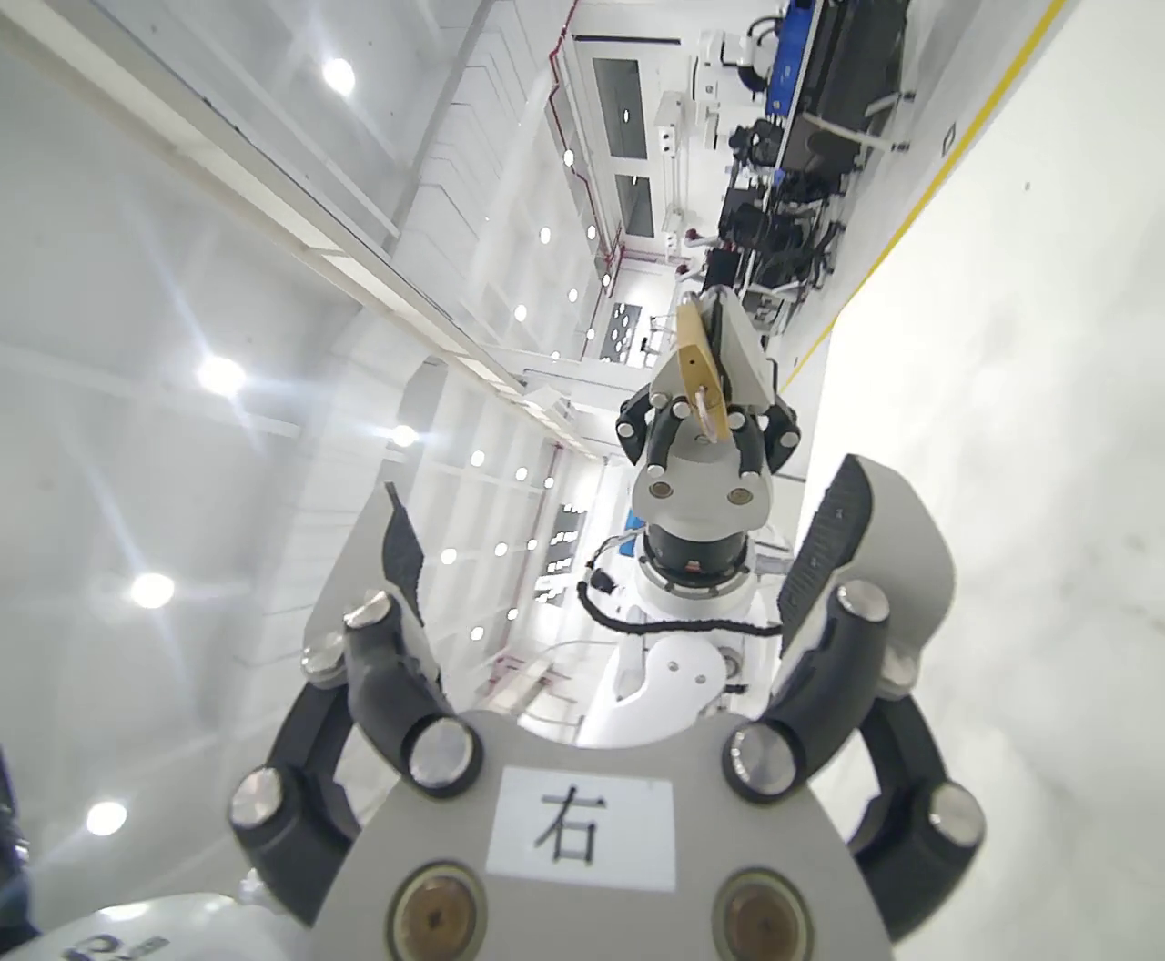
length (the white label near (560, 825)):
2.6 cm.
